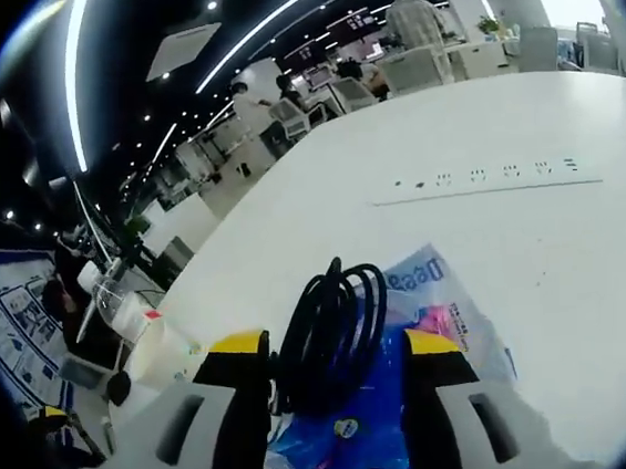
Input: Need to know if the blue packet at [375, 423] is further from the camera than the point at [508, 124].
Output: Nope.
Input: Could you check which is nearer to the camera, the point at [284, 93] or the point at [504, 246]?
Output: The point at [504, 246].
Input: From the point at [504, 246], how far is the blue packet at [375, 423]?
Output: 0.17 m.
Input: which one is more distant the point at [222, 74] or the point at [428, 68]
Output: The point at [222, 74].
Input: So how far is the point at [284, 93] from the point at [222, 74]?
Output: 3.12 m.
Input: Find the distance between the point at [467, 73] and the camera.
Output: 1.67 m.
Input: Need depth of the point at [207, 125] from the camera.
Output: 4.73 m.
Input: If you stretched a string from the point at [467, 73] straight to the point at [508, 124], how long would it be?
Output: 2.51 m.
